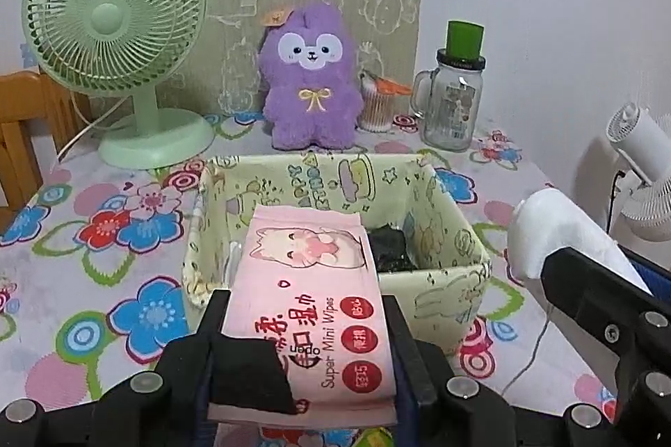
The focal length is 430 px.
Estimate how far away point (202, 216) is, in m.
0.301
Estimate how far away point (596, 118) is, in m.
0.767
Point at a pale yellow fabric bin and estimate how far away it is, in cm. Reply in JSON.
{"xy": [443, 281], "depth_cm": 25.3}
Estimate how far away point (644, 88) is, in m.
0.728
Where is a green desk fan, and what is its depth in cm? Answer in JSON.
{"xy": [116, 21], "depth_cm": 40.0}
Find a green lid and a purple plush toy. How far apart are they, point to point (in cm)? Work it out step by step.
Green lid: pixel (466, 41), depth ≈ 53.5 cm
Purple plush toy: pixel (312, 87), depth ≈ 57.3 cm
Offset in the image plane ≈ 22.3 cm
Depth offset = 57.3 − 53.5 = 3.8 cm
Distance = √(offset in the image plane² + depth offset²) = √(22.3² + 3.8²) = 22.6 cm
